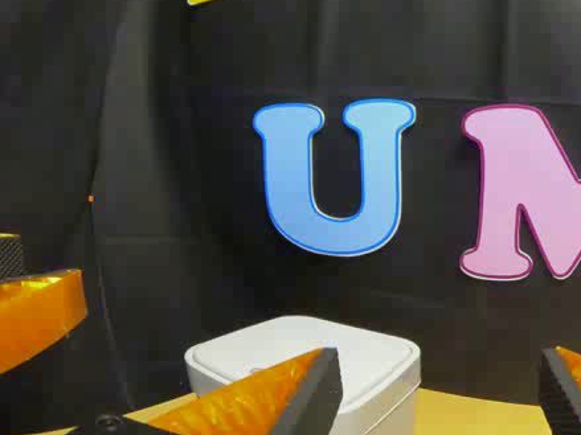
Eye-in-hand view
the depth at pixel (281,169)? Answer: approx. 77.3 cm
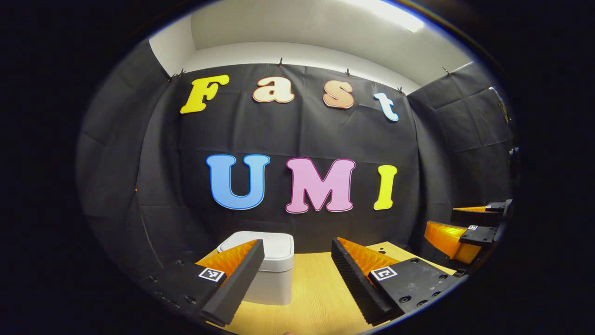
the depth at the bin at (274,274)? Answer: approx. 27.0 cm
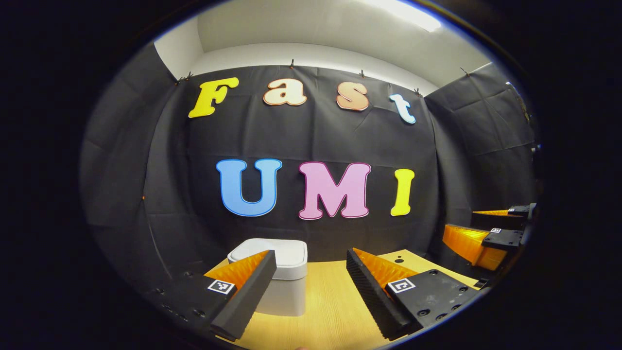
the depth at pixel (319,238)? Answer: approx. 75.8 cm
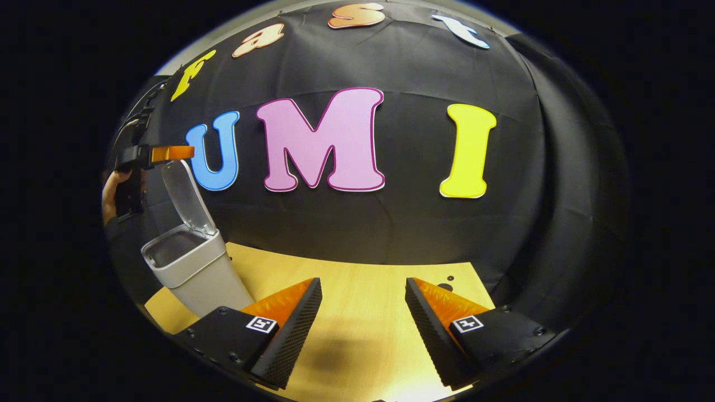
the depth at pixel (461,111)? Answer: approx. 34.7 cm
